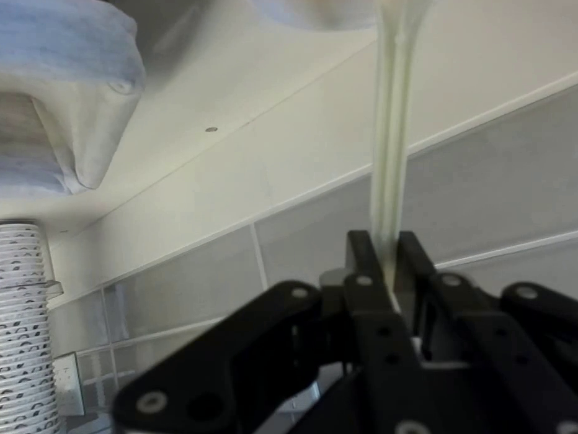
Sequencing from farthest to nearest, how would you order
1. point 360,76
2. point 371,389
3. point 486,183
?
point 360,76 → point 486,183 → point 371,389

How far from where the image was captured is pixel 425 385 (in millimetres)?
78

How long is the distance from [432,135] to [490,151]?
0.049 metres

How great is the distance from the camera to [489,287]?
0.362m

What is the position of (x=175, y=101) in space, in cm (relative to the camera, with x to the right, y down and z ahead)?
(-10.8, -11.0, 43.4)

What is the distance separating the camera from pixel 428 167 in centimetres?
38.5

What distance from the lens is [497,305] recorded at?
121mm

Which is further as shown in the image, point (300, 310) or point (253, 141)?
point (253, 141)

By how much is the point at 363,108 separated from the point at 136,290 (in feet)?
1.577

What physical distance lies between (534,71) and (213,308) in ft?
1.480

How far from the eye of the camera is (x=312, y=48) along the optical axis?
15.51 inches

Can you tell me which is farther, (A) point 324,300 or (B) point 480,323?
(A) point 324,300

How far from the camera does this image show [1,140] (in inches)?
12.82

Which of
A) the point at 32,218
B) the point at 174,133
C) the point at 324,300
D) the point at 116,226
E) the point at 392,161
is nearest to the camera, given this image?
the point at 324,300

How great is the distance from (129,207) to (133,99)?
1.664 feet

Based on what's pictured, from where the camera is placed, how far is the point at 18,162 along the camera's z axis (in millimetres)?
325

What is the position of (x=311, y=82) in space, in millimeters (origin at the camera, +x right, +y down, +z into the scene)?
(22, -135, 455)

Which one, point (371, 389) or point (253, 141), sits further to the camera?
point (253, 141)

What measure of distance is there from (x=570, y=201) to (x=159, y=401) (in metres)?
0.329

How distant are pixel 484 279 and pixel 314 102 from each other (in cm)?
23.1

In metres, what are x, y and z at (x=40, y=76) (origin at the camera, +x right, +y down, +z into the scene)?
(-0.106, -0.060, 0.195)

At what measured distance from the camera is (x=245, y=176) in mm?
532

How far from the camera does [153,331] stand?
698 millimetres
